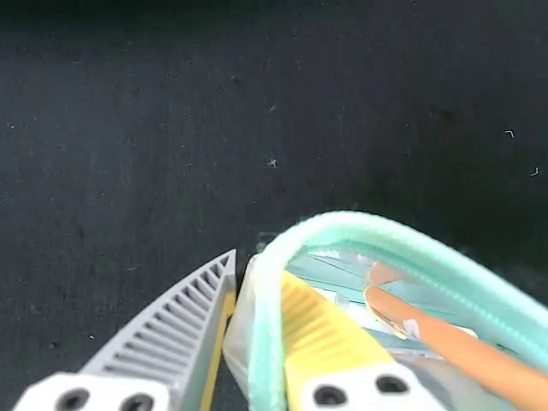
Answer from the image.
Depth of the spot at (404, 167) from the viewer?
roughly 182 mm
How far are the spot at (349, 69) and the spot at (20, 94) from each other?
roughly 149 mm
How far is the spot at (404, 167) from the spot at (163, 121)?
roughly 113 mm
distance camera the spot at (47, 142)
roughly 179 mm
the depth at the spot at (349, 69)?
roughly 175 mm
Work out how far the spot at (163, 121) is from the camera's viewpoint.
roughly 177 mm
